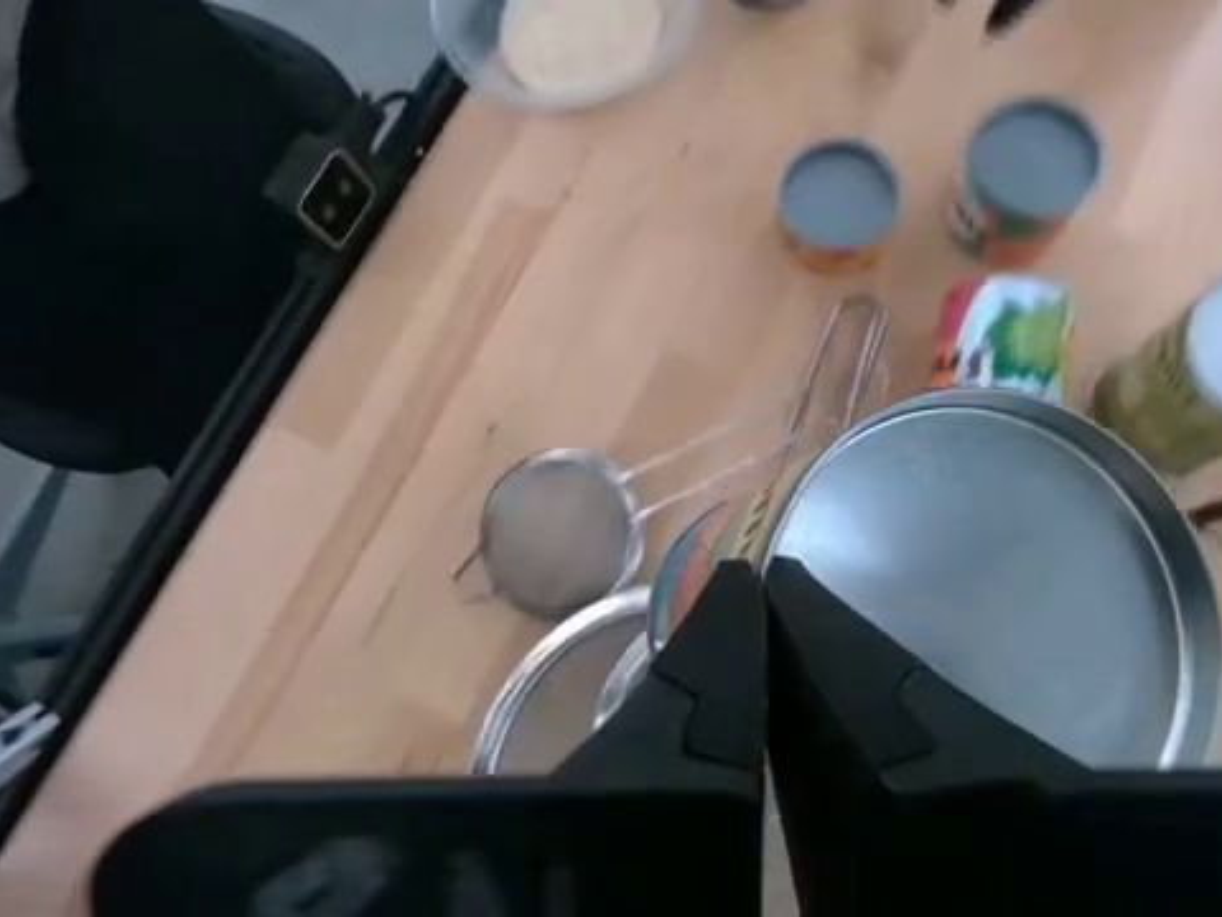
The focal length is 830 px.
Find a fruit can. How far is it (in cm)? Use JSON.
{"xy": [1006, 309], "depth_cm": 37.6}
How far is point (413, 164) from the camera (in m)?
0.50
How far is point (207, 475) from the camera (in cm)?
45.9
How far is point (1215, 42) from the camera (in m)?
0.46
